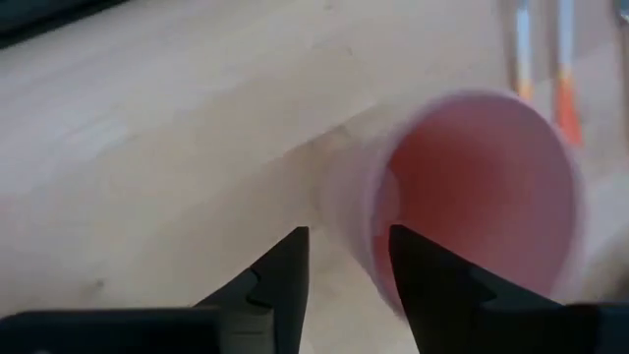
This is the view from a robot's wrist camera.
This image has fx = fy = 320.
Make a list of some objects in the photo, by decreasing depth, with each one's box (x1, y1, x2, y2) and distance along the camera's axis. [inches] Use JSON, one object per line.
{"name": "paintbrush", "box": [556, 0, 583, 146], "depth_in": 9.9}
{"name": "paintbrush", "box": [516, 0, 533, 100], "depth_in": 9.4}

